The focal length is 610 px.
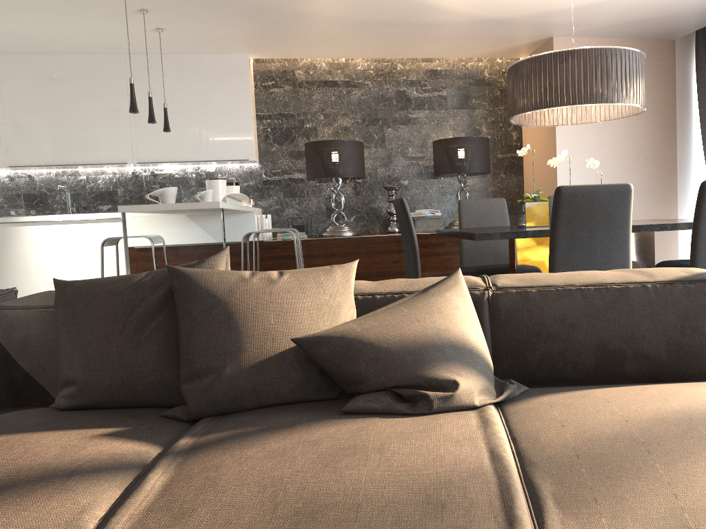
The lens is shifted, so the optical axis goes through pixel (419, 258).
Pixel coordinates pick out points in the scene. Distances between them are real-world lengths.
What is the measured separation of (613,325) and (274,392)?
88 centimetres

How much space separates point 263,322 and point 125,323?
0.36 meters

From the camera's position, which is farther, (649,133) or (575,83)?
(649,133)

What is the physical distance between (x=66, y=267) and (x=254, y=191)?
6.11ft

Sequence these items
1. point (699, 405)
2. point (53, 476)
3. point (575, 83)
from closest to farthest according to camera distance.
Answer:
point (53, 476) < point (699, 405) < point (575, 83)

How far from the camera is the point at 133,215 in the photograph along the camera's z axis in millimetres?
5510

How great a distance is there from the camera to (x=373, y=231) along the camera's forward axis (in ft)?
21.6

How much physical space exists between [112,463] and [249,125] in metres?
5.24

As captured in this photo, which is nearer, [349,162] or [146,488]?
[146,488]

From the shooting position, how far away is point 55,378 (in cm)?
165

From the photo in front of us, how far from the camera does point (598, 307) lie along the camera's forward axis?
162 centimetres

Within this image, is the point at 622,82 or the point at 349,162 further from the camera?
the point at 349,162

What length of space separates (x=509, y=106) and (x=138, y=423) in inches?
113

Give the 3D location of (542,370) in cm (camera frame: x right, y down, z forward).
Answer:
(33, 30, 162)

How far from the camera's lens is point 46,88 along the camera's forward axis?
222 inches

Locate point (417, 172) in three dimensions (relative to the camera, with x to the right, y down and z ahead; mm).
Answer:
(-23, -938, 6614)

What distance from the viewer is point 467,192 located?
6.35m

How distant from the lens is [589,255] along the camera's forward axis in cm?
274

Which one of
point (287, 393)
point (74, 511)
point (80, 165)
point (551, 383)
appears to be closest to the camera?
point (74, 511)

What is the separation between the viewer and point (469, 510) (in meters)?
0.94

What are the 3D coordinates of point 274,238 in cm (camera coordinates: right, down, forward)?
(-146, -20, 612)

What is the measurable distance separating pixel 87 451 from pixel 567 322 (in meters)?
1.14

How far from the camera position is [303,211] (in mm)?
6441
